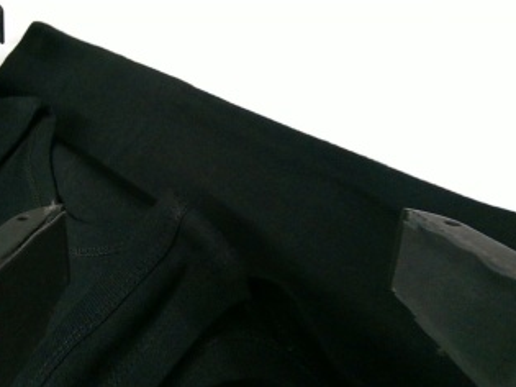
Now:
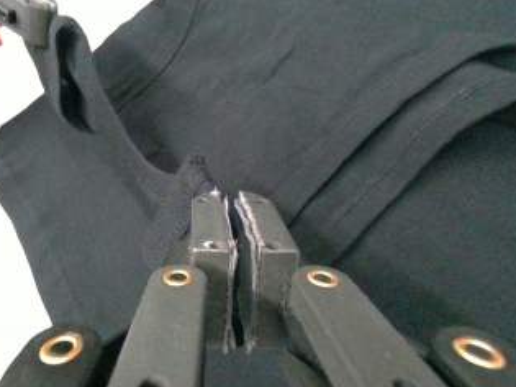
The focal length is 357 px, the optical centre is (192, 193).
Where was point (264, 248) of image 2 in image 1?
moved
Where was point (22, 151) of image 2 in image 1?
out of view
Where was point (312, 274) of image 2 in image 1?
on the gripper
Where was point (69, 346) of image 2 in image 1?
on the gripper
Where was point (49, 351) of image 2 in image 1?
on the gripper
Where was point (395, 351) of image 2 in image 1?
on the gripper
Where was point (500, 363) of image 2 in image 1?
on the gripper
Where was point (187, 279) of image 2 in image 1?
on the gripper
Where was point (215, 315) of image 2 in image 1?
on the gripper
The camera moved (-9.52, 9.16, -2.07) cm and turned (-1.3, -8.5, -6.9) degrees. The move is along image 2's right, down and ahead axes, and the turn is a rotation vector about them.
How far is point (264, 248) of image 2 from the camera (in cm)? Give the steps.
Match in image 1: it moved, so can't triangulate
Depth ≈ 7.7 cm
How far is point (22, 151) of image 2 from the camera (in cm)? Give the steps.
Match in image 1: out of view, so can't triangulate
Depth ≈ 28.7 cm
